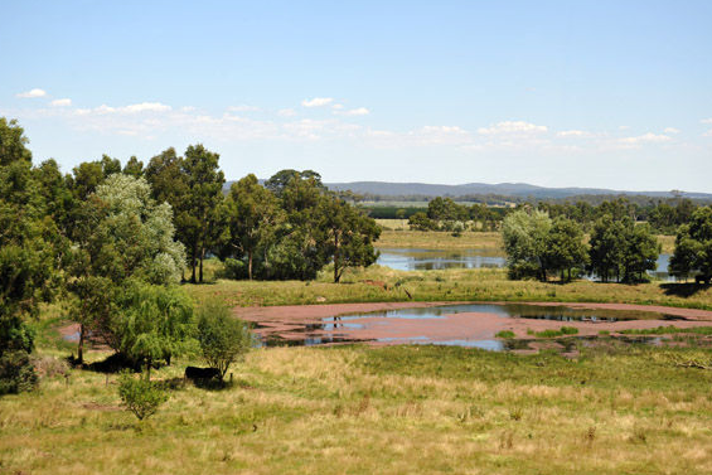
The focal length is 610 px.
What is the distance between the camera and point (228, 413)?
3064 centimetres

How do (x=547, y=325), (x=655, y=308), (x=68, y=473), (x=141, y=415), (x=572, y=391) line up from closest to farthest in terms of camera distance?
(x=68, y=473) → (x=141, y=415) → (x=572, y=391) → (x=547, y=325) → (x=655, y=308)

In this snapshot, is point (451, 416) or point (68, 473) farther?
point (451, 416)

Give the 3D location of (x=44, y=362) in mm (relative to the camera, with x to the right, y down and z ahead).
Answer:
(-18785, 7534, 37136)

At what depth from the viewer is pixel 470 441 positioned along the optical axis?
26.7 m

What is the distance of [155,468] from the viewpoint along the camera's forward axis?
72.9 feet

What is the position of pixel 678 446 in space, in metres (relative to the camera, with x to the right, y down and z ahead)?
(13.57, 8.80, 25.75)

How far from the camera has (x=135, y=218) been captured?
1662 inches

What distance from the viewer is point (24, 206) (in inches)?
1351

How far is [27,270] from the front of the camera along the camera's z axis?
32.2 metres

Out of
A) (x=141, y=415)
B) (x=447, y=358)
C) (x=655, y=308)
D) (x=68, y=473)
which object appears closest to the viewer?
(x=68, y=473)

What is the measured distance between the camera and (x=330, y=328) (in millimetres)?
65149

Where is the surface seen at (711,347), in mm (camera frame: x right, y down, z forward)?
(31227, 9639, 53753)

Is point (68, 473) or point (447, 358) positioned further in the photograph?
point (447, 358)

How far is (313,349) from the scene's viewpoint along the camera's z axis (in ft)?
171

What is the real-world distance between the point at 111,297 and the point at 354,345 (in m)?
22.8

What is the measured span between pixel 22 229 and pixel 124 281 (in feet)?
24.4

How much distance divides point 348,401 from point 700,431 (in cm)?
1772

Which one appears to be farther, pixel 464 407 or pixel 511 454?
pixel 464 407

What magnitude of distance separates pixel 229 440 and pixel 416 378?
1753 cm

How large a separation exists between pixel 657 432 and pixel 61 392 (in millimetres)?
30474

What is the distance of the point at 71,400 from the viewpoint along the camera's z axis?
105ft

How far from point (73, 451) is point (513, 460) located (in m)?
17.2
